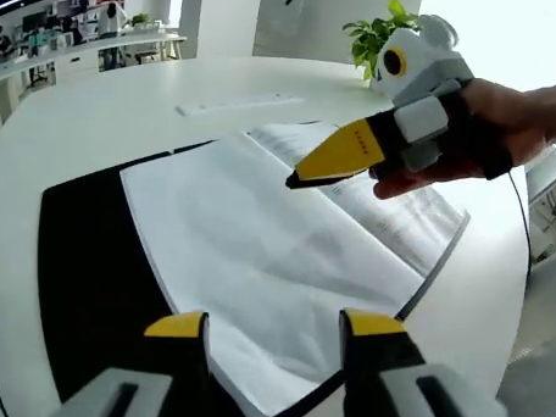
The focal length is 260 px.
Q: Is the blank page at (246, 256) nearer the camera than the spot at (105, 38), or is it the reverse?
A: the blank page at (246, 256)
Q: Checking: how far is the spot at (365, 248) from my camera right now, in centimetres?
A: 22.6 centimetres
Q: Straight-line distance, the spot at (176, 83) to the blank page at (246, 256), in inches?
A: 22.1 inches
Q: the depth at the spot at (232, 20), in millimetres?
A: 2244 millimetres
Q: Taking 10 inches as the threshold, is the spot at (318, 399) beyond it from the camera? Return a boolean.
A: false
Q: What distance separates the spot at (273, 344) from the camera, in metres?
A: 0.154 metres
